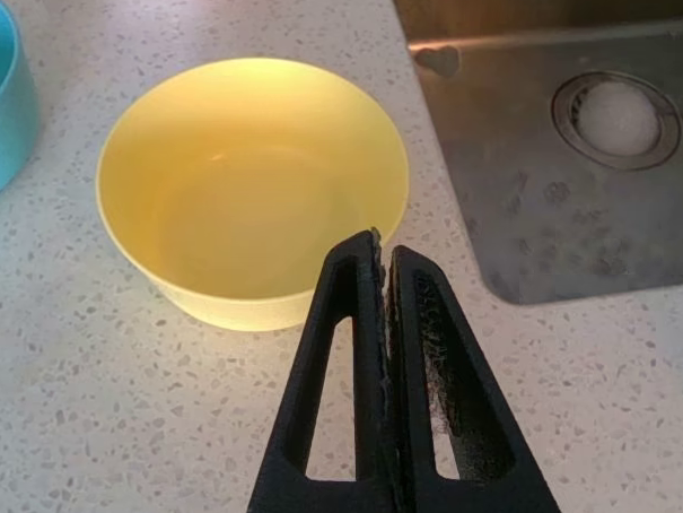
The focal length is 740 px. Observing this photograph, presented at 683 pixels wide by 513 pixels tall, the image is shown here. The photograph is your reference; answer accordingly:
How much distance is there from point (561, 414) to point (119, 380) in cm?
17.3

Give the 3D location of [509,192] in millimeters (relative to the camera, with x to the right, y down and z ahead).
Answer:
(133, -50, 598)

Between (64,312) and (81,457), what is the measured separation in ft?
0.208

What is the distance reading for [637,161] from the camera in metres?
0.624

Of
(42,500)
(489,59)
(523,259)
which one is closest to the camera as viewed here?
(42,500)

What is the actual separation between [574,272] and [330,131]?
303mm

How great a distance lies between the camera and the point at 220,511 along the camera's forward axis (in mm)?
257

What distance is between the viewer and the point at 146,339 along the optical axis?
0.959 ft

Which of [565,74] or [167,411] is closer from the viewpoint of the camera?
[167,411]

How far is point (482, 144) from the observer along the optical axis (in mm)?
623

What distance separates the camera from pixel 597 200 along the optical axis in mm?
599

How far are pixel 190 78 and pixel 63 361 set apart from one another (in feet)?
0.427

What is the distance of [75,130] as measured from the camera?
350mm

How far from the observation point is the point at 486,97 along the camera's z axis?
0.655m

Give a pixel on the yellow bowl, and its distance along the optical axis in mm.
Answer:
(252, 181), 334 mm

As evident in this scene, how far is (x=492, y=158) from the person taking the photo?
61.6cm

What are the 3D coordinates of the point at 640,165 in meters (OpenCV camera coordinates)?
(0.246, -0.074, 0.621)

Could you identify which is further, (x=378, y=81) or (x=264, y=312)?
(x=378, y=81)
